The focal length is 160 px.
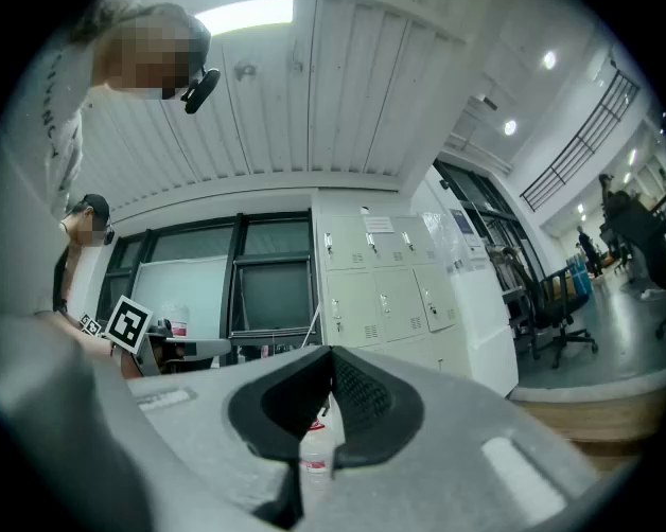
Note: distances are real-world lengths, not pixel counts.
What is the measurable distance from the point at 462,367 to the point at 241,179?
9.333 feet

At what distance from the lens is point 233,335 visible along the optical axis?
1.34 meters

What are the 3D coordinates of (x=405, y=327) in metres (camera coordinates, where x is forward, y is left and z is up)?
(0.854, -0.424, -0.363)

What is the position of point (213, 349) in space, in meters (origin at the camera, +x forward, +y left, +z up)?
(0.194, 0.181, -0.127)

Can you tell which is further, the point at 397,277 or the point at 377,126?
the point at 377,126

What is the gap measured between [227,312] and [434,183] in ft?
11.63

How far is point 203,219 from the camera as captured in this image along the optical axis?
1.88 metres

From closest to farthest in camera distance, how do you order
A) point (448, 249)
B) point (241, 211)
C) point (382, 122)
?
point (448, 249) → point (382, 122) → point (241, 211)

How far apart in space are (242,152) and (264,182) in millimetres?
452

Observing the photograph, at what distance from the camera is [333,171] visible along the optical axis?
6.313ft

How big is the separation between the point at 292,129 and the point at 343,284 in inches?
65.60

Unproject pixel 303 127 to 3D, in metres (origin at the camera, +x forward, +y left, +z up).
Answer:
(1.346, 0.305, 1.444)

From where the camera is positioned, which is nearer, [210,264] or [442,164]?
[210,264]

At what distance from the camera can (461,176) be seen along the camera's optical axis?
3510 mm

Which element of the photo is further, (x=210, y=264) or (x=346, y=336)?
(x=210, y=264)

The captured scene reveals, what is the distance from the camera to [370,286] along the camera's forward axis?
943 mm

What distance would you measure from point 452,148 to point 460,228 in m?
3.54

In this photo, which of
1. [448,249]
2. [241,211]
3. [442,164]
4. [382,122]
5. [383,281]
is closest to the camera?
[383,281]

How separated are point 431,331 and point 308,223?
1.90 meters

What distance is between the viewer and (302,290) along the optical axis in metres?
1.70

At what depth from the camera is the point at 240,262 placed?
1.63 meters

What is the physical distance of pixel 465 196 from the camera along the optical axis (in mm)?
2768

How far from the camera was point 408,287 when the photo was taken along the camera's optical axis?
3.165 feet
